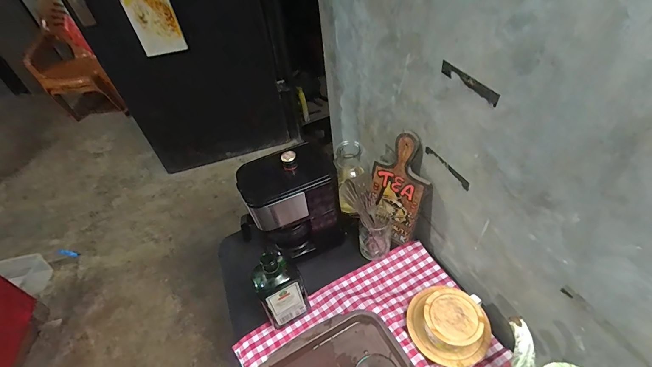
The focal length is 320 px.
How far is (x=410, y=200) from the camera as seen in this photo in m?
0.751

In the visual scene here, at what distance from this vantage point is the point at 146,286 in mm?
1616

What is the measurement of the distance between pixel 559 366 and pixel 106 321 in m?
1.759

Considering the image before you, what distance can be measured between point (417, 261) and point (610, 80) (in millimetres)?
556

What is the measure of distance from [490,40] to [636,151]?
0.711 ft

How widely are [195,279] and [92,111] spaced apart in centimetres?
165.7

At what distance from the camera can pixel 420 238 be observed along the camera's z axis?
783 mm

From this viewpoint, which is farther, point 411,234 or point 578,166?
point 411,234

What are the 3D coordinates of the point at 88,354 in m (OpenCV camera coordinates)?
(-1.040, 0.748, 1.421)

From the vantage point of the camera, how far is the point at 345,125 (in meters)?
1.073

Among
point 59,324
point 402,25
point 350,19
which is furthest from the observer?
point 59,324

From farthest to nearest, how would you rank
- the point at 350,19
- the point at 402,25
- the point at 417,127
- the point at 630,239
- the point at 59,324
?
the point at 59,324 > the point at 350,19 > the point at 417,127 > the point at 402,25 > the point at 630,239

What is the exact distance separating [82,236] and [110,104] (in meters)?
0.986

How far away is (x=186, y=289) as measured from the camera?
1.583m

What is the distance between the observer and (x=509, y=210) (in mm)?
527

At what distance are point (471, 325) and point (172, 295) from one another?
1437 mm

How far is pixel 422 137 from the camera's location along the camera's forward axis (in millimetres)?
683

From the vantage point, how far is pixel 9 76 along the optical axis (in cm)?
201.9

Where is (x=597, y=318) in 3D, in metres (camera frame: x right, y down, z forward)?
(0.374, 0.186, 0.447)

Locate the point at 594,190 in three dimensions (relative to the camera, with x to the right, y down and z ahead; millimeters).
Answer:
(319, 9, 385)

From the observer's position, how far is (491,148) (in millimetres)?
511

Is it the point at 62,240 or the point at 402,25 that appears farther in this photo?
the point at 62,240

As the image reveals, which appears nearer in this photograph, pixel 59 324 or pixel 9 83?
pixel 59 324
